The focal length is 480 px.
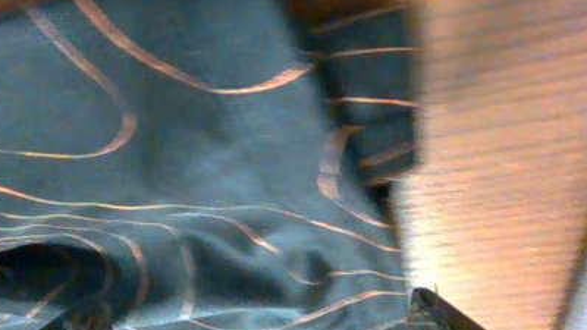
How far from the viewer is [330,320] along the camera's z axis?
16.5cm

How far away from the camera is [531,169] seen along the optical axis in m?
0.130

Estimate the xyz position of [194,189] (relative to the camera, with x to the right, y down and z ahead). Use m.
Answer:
(-0.023, 0.006, 0.110)

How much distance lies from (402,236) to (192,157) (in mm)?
74

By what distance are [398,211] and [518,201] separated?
0.108ft

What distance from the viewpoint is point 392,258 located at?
0.136m

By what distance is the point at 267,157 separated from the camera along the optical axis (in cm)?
9.9

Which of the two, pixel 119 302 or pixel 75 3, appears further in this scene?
pixel 119 302

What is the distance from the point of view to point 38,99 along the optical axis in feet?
0.320

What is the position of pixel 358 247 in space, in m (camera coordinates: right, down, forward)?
(0.018, 0.023, 0.134)

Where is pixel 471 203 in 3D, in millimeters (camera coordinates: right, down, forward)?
(50, 11, 138)

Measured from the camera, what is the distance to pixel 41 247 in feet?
0.462

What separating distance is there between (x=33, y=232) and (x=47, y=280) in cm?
2.2

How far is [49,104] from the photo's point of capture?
3.86 inches

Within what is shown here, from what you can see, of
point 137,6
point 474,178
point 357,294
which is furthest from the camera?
point 357,294

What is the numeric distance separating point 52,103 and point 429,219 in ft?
0.345

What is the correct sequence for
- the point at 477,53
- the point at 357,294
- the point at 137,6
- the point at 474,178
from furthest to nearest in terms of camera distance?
the point at 357,294
the point at 474,178
the point at 477,53
the point at 137,6

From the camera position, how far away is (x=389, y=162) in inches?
4.12

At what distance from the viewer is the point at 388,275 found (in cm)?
14.4

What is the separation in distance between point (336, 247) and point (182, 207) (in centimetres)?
4.5

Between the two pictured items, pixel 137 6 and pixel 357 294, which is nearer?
pixel 137 6

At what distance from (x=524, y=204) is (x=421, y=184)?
31 millimetres
